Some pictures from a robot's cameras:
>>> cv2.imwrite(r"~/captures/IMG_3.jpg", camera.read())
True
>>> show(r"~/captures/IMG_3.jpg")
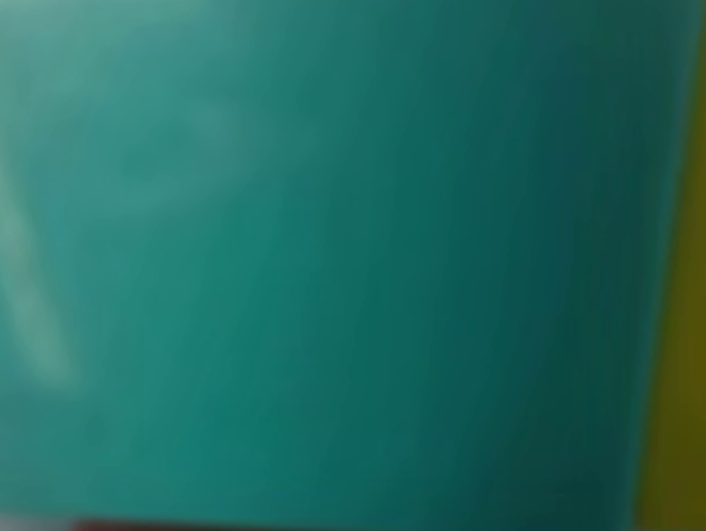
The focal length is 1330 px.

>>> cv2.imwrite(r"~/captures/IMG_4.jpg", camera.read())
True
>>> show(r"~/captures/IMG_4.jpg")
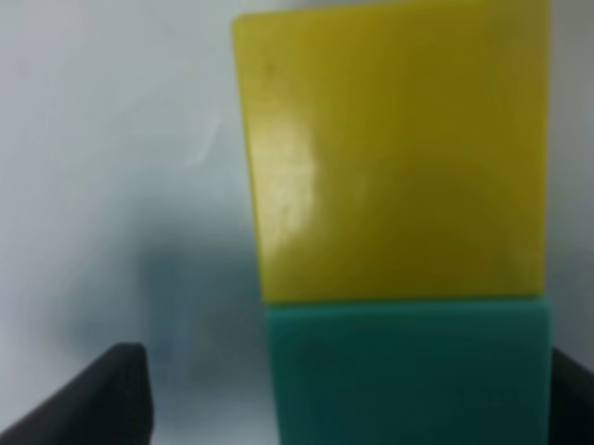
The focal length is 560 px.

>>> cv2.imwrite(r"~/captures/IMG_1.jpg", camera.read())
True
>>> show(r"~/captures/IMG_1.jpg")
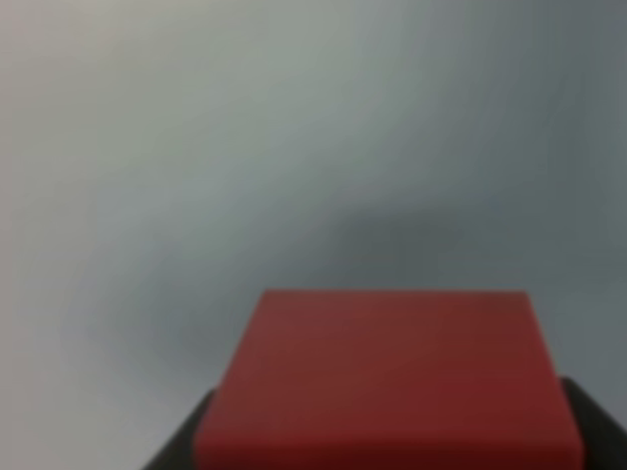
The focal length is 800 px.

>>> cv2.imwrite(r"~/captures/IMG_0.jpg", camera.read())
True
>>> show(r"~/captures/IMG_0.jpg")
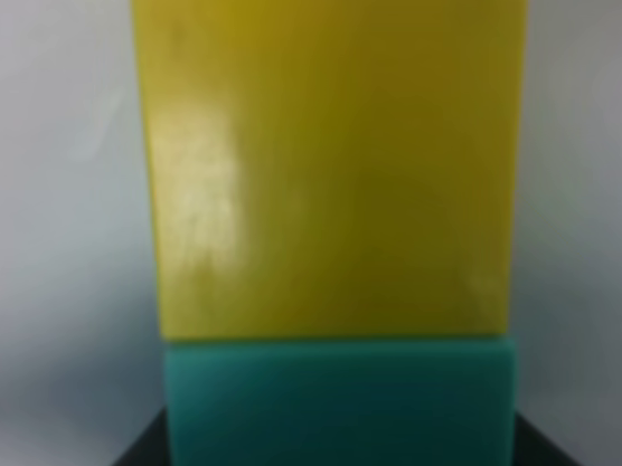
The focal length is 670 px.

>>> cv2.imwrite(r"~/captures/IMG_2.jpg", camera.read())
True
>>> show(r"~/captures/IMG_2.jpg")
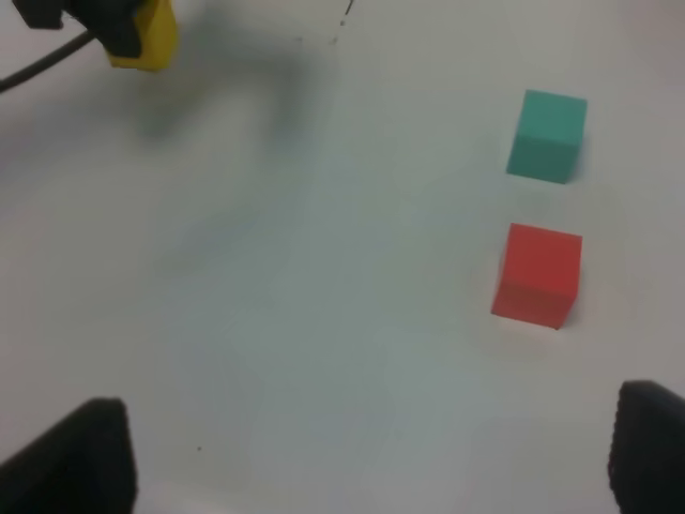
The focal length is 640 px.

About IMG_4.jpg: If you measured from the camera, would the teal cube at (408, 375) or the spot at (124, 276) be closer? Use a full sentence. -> Out of the teal cube at (408, 375) and the spot at (124, 276), closest to the camera is the teal cube at (408, 375).
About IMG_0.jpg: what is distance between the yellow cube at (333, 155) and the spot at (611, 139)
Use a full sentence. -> The distance from the yellow cube at (333, 155) to the spot at (611, 139) is 4.5 cm.
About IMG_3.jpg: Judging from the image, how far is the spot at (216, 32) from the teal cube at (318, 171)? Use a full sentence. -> Between the spot at (216, 32) and the teal cube at (318, 171), the distance is 0.9 cm.
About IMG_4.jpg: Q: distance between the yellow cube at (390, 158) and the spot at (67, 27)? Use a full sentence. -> The real-world distance between the yellow cube at (390, 158) and the spot at (67, 27) is approximately 7.2 cm.
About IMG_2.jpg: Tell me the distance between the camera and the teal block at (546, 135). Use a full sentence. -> Seen from the camera, the teal block at (546, 135) lies at a depth of 40.7 cm.
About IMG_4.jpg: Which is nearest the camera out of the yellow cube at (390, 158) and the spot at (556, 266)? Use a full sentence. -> Looking at the yellow cube at (390, 158) and the spot at (556, 266), what sits nearer the lens is the yellow cube at (390, 158).
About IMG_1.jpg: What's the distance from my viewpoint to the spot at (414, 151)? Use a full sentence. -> The range from the camera to the spot at (414, 151) is 14.8 cm.
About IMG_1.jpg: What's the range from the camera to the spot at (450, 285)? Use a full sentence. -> Relative to the camera, the spot at (450, 285) sits at a depth of 16.2 cm.
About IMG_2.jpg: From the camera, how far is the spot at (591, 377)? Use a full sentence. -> Along the camera's viewing axis, the spot at (591, 377) is 35.0 cm out.
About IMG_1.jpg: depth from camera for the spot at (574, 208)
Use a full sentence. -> The spot at (574, 208) sits 15.4 cm from the camera.
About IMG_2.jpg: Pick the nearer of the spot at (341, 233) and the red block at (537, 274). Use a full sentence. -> Between the spot at (341, 233) and the red block at (537, 274), the lens is nearest to the red block at (537, 274).
